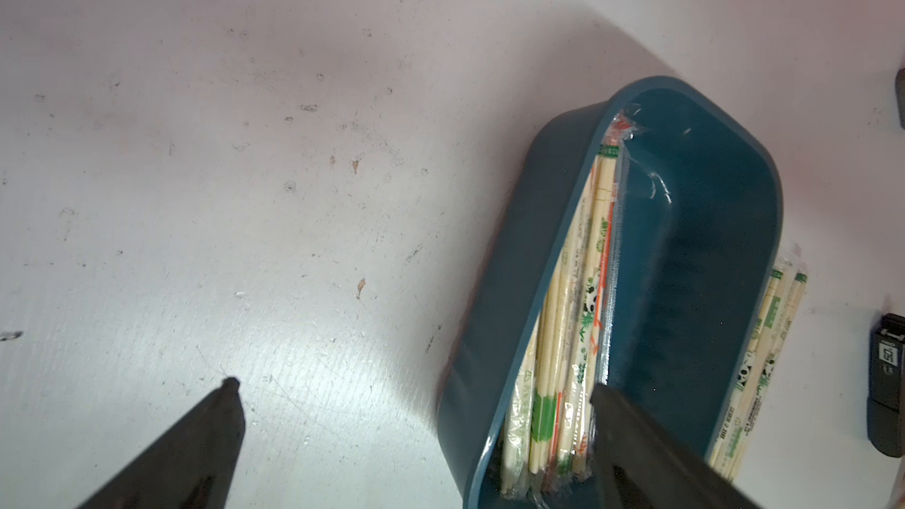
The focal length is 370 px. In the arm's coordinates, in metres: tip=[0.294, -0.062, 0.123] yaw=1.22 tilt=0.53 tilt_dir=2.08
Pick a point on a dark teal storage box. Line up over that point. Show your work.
Dark teal storage box: at (702, 217)
Where the gripper would land: (337, 287)
Gap right in the picture ~ 0.252 m
Gap up in the picture ~ 0.028 m
Picture right, in the arm's axes = (cos(yaw), sin(yaw)) = (cos(1.22), sin(1.22)) = (0.344, 0.939)
Picture up, in the arm's axes = (-sin(yaw), cos(yaw)) = (-0.939, 0.344)
Move = gap right * picture right + gap up * picture up = 0.252 * (0.344, 0.939) + 0.028 * (-0.939, 0.344) = (0.060, 0.246) m
New position = tip + move = (0.294, -0.062) + (0.060, 0.246) = (0.354, 0.184) m
Length of the move = sqrt(0.060**2 + 0.246**2) = 0.253 m
Lined up before moving (within 0.02 m)? 0.253 >= 0.02, so no
